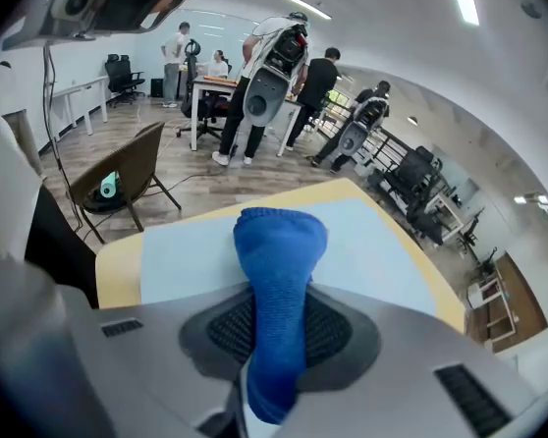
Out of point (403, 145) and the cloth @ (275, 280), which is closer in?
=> the cloth @ (275, 280)
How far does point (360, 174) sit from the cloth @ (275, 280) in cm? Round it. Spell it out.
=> three hundred twenty-five centimetres
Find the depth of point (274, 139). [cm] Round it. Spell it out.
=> two hundred forty-seven centimetres
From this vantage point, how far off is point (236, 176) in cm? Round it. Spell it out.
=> one hundred fifty-two centimetres
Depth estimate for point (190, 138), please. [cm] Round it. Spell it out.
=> one hundred seventy-three centimetres
